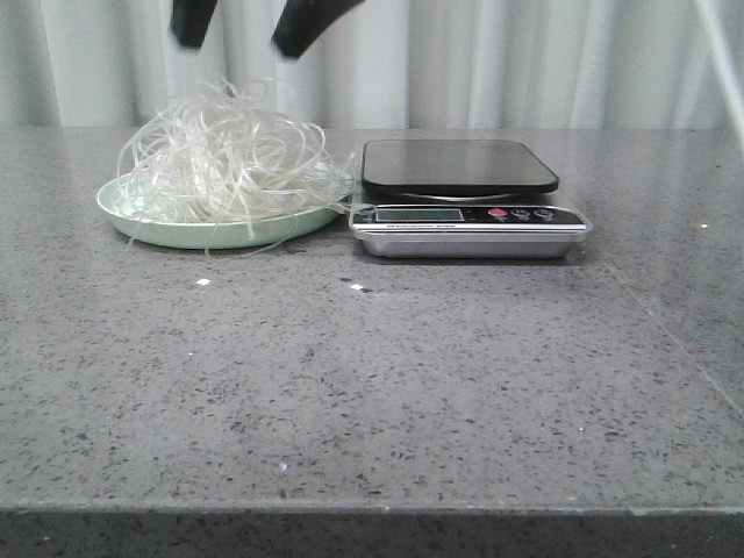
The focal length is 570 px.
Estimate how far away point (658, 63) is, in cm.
79.2
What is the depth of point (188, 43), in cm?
34.1
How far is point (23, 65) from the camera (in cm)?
78.3
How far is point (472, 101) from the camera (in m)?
0.756
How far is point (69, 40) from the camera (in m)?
0.725
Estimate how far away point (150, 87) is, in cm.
81.5
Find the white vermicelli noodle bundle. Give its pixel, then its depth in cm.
(199, 158), 34.6 cm
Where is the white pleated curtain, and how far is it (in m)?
(65, 64), 0.735 m
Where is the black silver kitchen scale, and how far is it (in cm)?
(452, 198), 37.9 cm
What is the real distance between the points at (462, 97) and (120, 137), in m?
0.476
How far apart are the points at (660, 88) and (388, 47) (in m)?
0.390
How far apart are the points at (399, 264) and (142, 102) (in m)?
0.632
